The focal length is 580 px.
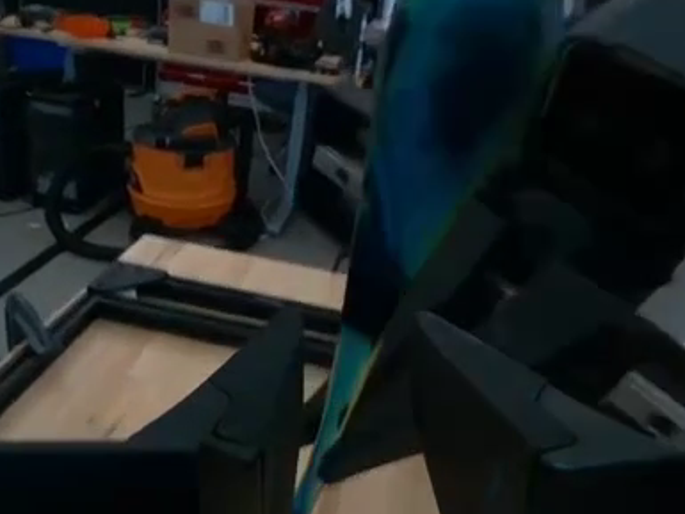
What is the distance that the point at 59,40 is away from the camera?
245.9 centimetres

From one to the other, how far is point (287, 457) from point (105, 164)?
2.78 meters

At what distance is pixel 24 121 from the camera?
247.8 centimetres

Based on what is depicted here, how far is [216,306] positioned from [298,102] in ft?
7.30

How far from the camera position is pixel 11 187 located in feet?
8.46

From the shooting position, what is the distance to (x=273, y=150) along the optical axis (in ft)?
10.52

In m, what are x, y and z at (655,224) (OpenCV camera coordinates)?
(0.086, -0.009, 0.162)

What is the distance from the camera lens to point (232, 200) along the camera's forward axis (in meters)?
2.56

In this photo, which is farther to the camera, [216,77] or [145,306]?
[216,77]

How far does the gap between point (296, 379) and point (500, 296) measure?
0.325 feet

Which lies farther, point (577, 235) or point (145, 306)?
point (145, 306)

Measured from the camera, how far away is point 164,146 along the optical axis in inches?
92.57

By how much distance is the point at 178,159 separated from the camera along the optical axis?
2.34 meters

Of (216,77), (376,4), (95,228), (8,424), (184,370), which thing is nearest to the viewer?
(8,424)

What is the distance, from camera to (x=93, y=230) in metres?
2.44

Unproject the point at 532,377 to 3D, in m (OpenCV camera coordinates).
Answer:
(0.026, 0.016, 0.080)

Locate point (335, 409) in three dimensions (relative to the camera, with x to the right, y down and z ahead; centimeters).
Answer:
(-0.2, 3.2, 12.2)

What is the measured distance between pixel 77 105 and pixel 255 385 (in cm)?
272.0

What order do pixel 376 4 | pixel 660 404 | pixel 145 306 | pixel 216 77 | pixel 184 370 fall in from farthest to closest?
pixel 216 77 > pixel 376 4 > pixel 145 306 > pixel 184 370 > pixel 660 404

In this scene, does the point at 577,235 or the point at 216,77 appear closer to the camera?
the point at 577,235

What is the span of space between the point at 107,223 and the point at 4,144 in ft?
1.89

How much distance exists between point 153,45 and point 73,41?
1.176 ft

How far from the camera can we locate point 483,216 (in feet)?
0.52
